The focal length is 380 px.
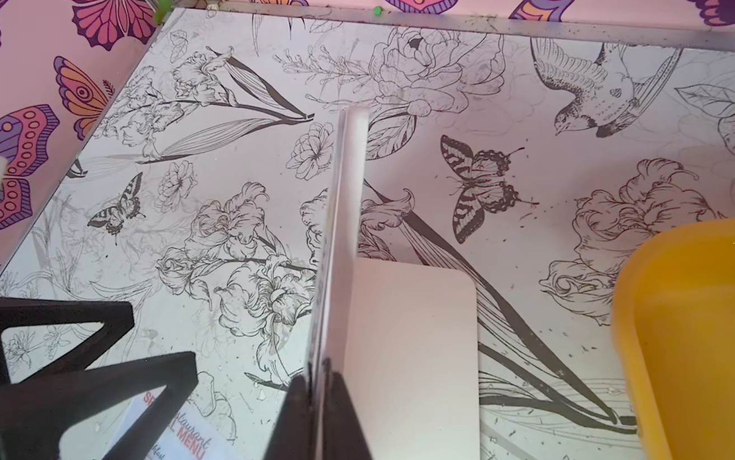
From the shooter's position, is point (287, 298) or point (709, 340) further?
point (287, 298)

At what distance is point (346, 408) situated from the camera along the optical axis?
3.38 inches

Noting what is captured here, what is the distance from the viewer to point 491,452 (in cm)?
28.3

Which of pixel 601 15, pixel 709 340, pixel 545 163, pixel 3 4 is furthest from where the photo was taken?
pixel 3 4

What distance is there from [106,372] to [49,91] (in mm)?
578

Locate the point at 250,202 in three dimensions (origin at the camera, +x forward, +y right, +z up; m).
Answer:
(0.390, -0.127, 0.028)

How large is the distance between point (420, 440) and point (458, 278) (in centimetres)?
11.0

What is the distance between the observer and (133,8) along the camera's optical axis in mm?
559

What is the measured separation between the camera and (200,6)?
0.547 metres

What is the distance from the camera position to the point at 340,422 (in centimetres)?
8.1

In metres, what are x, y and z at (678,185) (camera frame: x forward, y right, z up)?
(0.310, 0.223, 0.033)

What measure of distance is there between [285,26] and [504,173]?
328mm

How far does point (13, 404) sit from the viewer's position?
0.341ft

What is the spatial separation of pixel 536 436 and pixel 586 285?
0.102 meters

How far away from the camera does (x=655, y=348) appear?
10.91 inches

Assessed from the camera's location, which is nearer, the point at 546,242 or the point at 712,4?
the point at 546,242

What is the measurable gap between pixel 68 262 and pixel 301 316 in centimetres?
32.1

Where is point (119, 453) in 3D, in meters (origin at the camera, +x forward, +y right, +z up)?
(0.144, -0.097, -0.081)

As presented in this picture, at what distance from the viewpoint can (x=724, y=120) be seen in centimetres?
31.8

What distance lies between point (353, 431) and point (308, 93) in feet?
1.290

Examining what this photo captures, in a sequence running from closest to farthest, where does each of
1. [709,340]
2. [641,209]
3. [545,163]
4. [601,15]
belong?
[709,340] → [641,209] → [545,163] → [601,15]

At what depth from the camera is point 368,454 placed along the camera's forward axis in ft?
0.247

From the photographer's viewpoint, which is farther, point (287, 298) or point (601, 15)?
point (601, 15)
